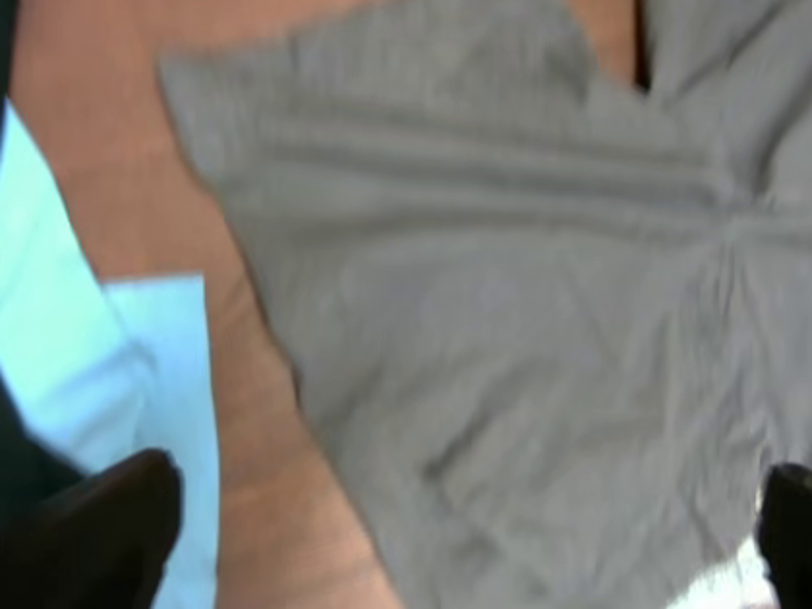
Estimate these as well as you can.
Input: Pushed sideways the long way to the frame's border, which border does the grey cloth located at <619, 290> hit, right or left?
Output: Left
Input: Which way should the light-blue garment located at <99, 347> slide to get farther from the centre of the photo, left or right?
Output: Left
Input: Suppose the light-blue garment located at <99, 347> gets bumped leftward in the photo. Does that move it toward the centre?
Output: No
